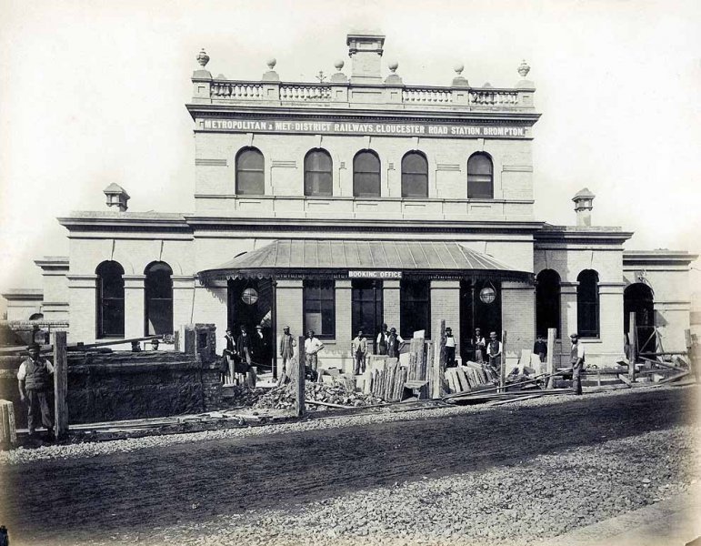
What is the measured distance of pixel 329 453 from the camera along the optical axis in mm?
9703

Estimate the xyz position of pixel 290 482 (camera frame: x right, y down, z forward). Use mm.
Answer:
(-788, 2751, 8102)

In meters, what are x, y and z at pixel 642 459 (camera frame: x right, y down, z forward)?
(4.51, 2.88, 9.55)

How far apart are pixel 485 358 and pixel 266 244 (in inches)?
325

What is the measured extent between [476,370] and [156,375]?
9030mm

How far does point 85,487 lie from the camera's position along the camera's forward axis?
7.87 m

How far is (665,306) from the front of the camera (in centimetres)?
2530

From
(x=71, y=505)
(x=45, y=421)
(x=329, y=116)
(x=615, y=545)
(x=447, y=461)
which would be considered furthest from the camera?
(x=329, y=116)

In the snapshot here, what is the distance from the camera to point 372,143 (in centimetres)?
2166

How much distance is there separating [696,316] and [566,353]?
12.1m

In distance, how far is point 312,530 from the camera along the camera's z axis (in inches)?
257

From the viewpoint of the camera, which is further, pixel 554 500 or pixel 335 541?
pixel 554 500

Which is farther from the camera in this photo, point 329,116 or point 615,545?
point 329,116

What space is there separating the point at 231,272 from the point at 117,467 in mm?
10010

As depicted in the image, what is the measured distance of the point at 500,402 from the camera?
50.0 ft

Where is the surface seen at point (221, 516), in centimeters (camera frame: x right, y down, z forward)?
(-144, 271, 689)

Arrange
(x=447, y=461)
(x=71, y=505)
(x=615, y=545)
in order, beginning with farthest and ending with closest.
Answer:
1. (x=447, y=461)
2. (x=71, y=505)
3. (x=615, y=545)

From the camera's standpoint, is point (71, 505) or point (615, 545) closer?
point (615, 545)

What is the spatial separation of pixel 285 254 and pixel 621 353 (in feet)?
42.6

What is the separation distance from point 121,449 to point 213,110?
1384 cm

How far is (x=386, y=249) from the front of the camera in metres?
20.4

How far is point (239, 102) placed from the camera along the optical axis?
832 inches

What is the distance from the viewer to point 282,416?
12727 mm
